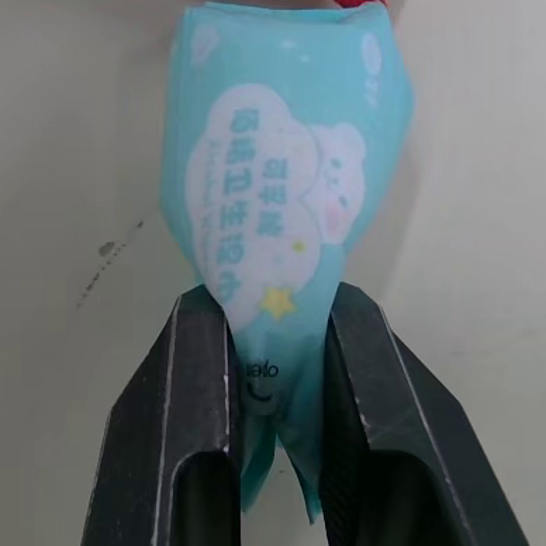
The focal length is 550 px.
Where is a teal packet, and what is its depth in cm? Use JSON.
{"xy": [290, 103], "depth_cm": 8.0}
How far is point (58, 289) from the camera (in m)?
0.105
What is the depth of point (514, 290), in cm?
10.7
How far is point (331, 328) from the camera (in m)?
0.074
